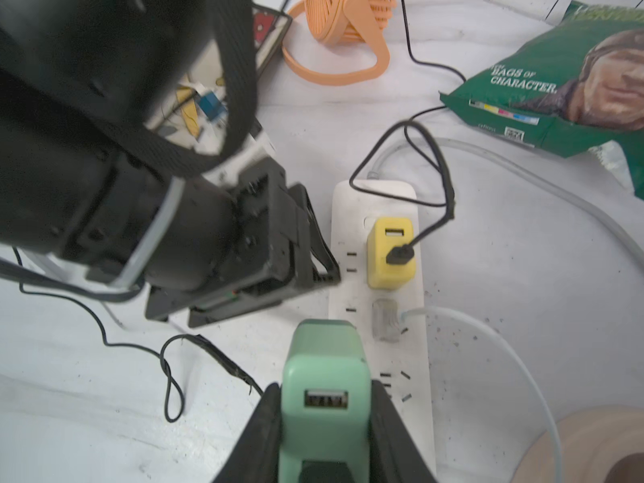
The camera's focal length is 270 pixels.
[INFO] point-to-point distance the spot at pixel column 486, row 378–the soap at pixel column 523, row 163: can't see any soap
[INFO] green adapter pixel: column 325, row 359
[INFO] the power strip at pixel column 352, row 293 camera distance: 9.0 in
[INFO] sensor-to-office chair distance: not in view
